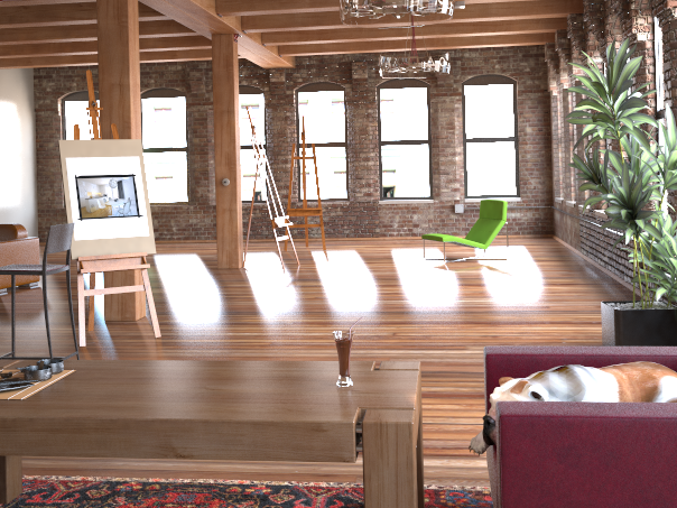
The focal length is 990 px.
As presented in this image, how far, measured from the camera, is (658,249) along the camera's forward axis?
6.67m

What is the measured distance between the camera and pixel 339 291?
10485mm

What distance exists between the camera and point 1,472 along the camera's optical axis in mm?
3883

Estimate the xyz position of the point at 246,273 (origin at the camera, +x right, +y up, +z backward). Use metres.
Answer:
(-1.16, -0.24, -12.48)

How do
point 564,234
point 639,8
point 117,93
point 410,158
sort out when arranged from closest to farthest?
point 117,93
point 639,8
point 564,234
point 410,158

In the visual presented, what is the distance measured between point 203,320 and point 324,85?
9.74 meters

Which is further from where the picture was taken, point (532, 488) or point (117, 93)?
point (117, 93)

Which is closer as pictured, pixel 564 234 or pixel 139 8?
pixel 139 8

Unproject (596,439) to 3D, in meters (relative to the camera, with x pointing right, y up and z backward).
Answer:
(0.70, -0.49, -2.79)

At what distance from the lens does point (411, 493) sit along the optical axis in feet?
9.68

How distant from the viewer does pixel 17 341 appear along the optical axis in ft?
25.4

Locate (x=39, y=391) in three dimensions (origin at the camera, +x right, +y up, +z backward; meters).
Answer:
(-1.02, -0.47, -3.40)

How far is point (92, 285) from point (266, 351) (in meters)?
1.83

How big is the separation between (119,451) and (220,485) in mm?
1136

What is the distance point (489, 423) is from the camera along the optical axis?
10.6ft

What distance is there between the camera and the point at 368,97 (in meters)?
17.4

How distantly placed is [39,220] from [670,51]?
13.2 m

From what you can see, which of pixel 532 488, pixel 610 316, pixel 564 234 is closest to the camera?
pixel 532 488

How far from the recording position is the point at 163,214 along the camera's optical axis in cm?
1802

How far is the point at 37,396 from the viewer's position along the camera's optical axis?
3333mm

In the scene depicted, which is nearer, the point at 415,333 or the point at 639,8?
the point at 415,333

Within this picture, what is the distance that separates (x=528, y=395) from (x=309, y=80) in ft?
48.4

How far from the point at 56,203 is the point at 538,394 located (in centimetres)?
1618
